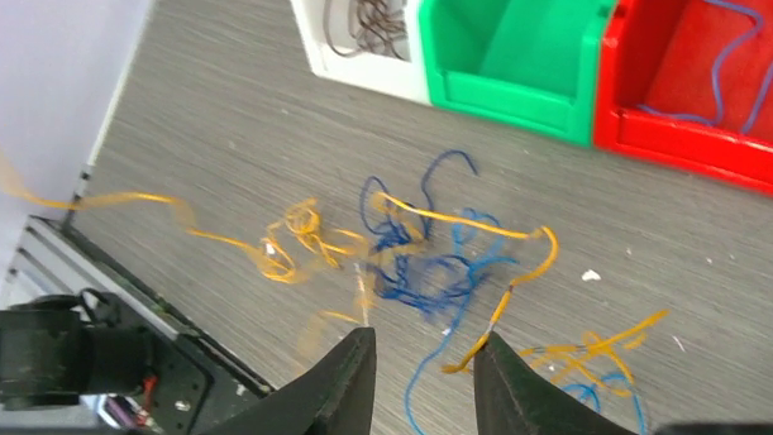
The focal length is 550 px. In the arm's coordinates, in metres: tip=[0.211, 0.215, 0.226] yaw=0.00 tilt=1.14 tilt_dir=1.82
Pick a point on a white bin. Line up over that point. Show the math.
White bin: at (364, 8)
Going straight down, the gripper lands at: (595, 365)
Gap right in the picture ≈ -0.156 m
Gap up in the picture ≈ 0.286 m
Picture right, in the arm's axes = (cos(yaw), sin(yaw)) = (cos(0.00), sin(0.00)) = (1.000, 0.000)
Picture up, in the arm's axes = (-sin(yaw), cos(yaw)) = (0.000, 1.000)
Move = gap right · picture right + gap up · picture up = -0.156 · (1.000, 0.000) + 0.286 · (0.000, 1.000) = (-0.156, 0.286) m
Goal = tip + move = (0.211, 0.215) + (-0.156, 0.286) = (0.055, 0.501) m
Distance to move = √((-0.156)² + 0.286²) = 0.326 m
Lined up before moving (within 0.02 m)? 0.326 ≥ 0.02, so no
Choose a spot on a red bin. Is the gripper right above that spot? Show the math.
Red bin: at (763, 53)
Going straight down, the gripper lands at: (595, 365)
Gap right in the picture ≈ 0.108 m
Gap up in the picture ≈ 0.172 m
Picture right, in the arm's axes = (cos(yaw), sin(yaw)) = (cos(0.00), sin(0.00)) = (1.000, 0.000)
Picture up, in the arm's axes = (-sin(yaw), cos(yaw)) = (0.000, 1.000)
Move = gap right · picture right + gap up · picture up = 0.108 · (1.000, 0.000) + 0.172 · (0.000, 1.000) = (0.108, 0.172) m
Goal = tip + move = (0.211, 0.215) + (0.108, 0.172) = (0.319, 0.387) m
Distance to move = √(0.108² + 0.172²) = 0.203 m
Lined up (within 0.02 m)? 0.203 ≥ 0.02, so no
